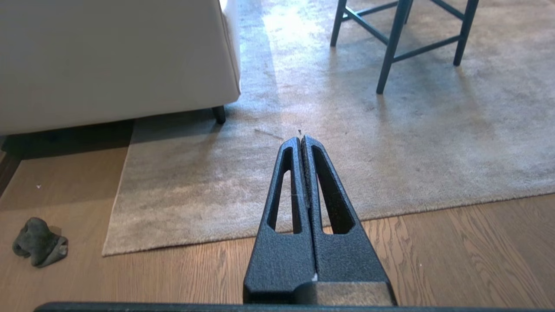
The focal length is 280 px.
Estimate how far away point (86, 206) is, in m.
0.879
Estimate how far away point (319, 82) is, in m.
1.135
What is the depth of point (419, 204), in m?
0.796
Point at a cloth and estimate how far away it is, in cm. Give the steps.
Position in the image: (39, 242)
Edges: (20, 230), (61, 259)
Span in the image = sqrt((61 - 20)**2 + (259 - 230)**2) = 50 px
Physical span ~ 13.4 cm
Depth = focal length * physical span / span in the image = 280 * 13.4 / 50 = 75.0 cm
